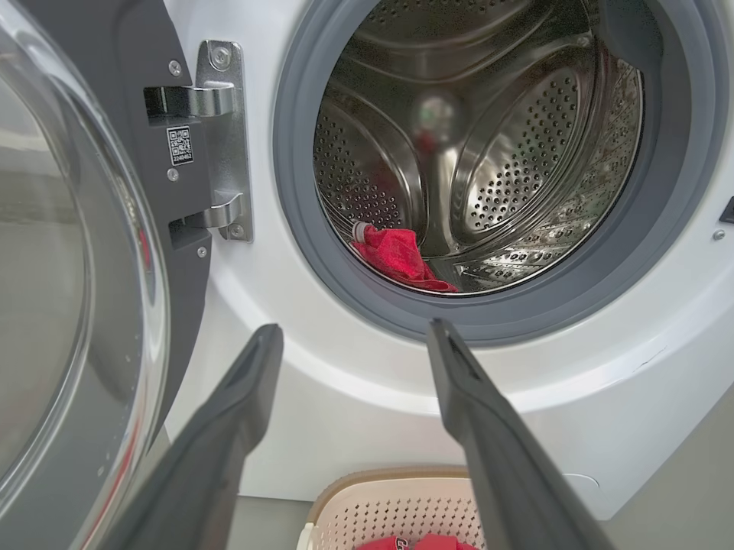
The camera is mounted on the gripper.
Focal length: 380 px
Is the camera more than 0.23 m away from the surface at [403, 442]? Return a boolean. True
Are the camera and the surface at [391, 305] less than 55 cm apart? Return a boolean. True
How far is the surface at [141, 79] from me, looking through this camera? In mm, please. Approx. 167 mm.
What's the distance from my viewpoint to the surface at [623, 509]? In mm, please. Approx. 509 mm.
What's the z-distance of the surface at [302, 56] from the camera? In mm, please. Approx. 222 mm.
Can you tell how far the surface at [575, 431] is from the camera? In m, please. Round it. Approx. 0.39 m.
